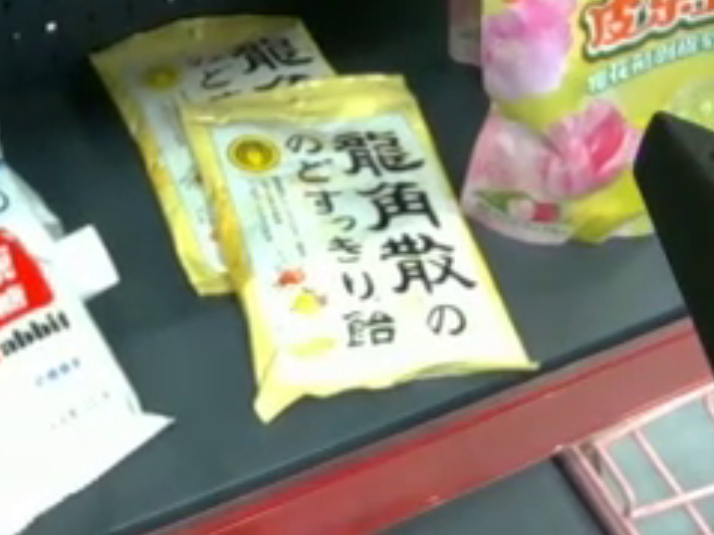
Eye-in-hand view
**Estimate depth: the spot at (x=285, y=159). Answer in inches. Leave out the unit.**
20.3

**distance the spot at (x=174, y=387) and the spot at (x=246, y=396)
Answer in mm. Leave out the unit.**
34

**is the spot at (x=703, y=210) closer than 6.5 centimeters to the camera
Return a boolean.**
False

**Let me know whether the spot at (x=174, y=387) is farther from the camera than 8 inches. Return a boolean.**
True

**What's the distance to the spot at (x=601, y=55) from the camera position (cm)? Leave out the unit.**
47.2

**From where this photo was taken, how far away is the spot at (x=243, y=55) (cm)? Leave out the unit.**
57.5

